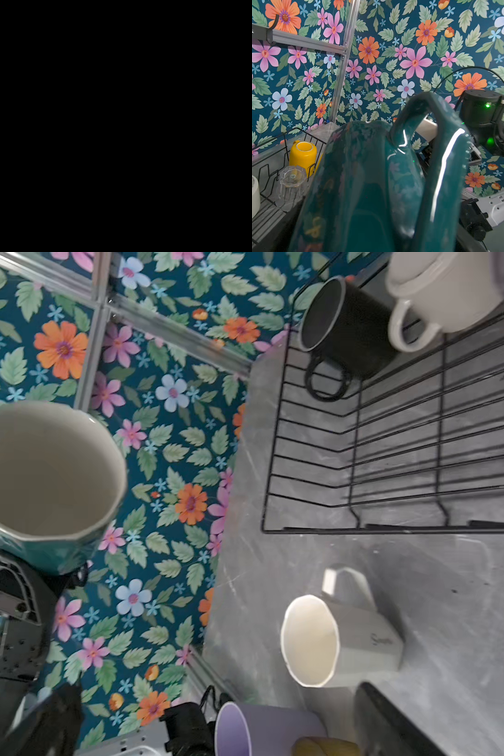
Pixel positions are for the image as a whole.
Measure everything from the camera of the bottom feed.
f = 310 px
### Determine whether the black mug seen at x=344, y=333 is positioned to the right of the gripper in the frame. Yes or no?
yes

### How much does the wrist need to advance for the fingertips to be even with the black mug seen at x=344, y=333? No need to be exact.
0.35m or so.

